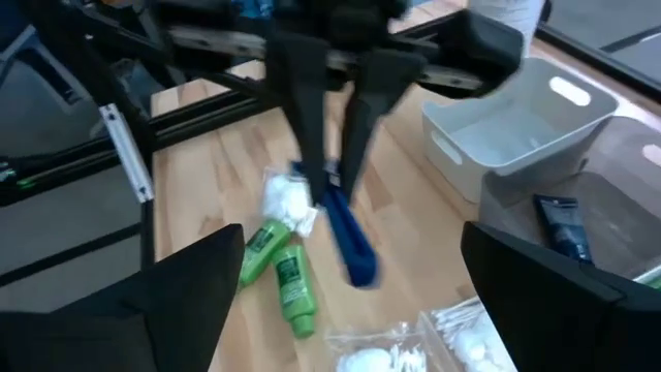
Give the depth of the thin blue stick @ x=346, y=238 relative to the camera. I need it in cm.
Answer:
Somewhere near 10.8 centimeters.
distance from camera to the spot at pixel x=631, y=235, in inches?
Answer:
Close to 14.3 inches.
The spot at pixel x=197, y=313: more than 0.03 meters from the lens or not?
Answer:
yes
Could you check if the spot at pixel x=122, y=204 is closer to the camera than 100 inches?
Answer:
yes
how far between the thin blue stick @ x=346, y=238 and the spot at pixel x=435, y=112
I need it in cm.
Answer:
The distance is about 38.4 centimeters.
